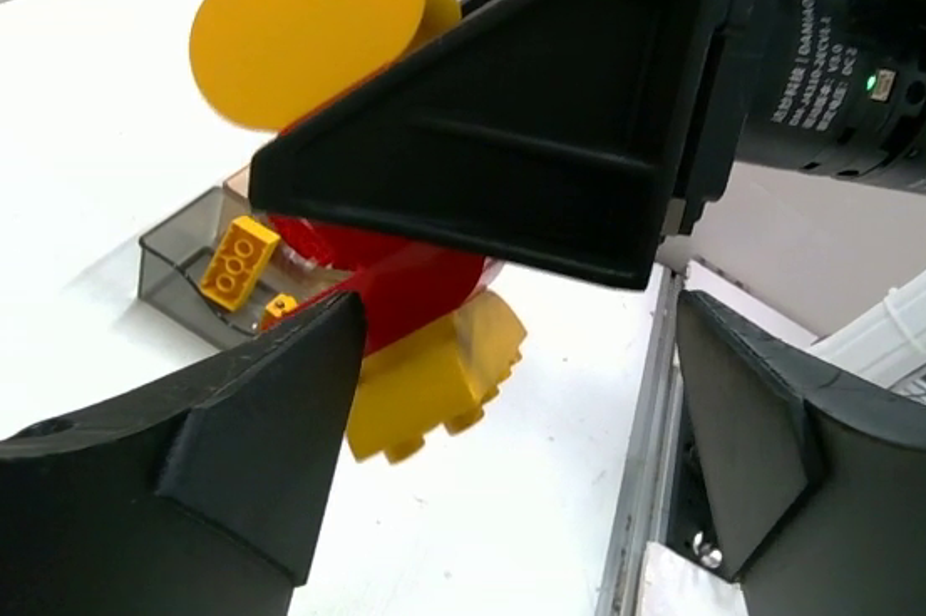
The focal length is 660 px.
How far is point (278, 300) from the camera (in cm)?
48.8
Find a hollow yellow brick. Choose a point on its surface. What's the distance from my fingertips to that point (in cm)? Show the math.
Where the fingertips would meet: pixel (514, 303), depth ≈ 14.9 cm
Hollow yellow brick: pixel (240, 260), depth ≈ 48.1 cm
Ahead = object depth − fingertip depth = 48.1 − 14.9 = 33.2 cm
Right of the fingertips ≈ -21.6 cm
Down from the fingertips ≈ 0.5 cm
Total distance = √(ahead² + right² + down²) = √(33.2² + (-21.6)² + 0.5²) = 39.6 cm
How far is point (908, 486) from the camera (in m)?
0.054
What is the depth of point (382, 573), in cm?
42.9
